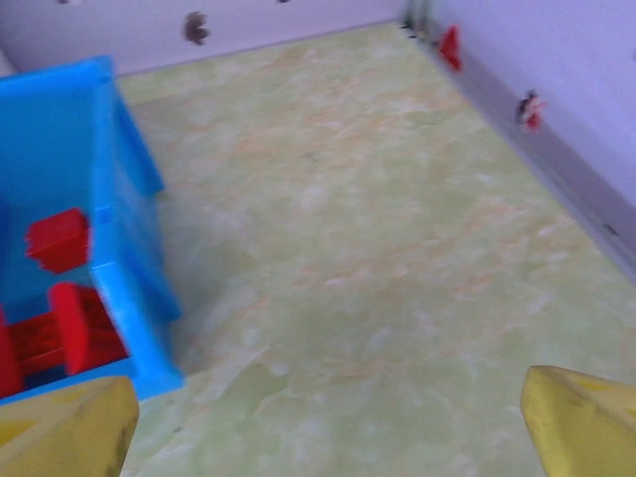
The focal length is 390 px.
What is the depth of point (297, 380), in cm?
25.6
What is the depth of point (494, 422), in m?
0.23
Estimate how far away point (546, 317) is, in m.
0.27
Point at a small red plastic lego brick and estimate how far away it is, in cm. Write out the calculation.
Location: (58, 238)
Edge pixels: (50, 217), (68, 270)
Size in the image = √((68 - 50)² + (270 - 217)²) = 56 px
True size ≈ 4.3 cm
Distance = focal length × true size / size in the image = 390 × 4.3 / 56 = 29.9 cm
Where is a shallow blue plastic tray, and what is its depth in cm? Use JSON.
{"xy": [74, 151], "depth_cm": 33.3}
